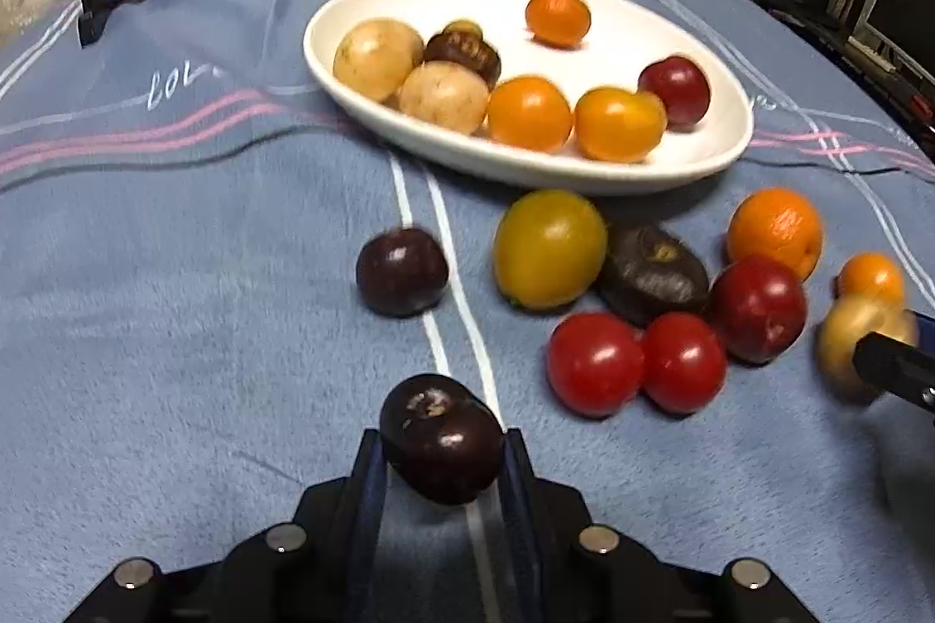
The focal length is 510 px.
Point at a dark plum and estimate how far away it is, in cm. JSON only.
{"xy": [440, 450], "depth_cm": 10.7}
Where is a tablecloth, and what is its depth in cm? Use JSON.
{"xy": [108, 326], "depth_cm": 16.0}
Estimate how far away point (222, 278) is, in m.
0.176
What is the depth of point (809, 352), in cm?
17.4
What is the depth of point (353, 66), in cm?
20.6
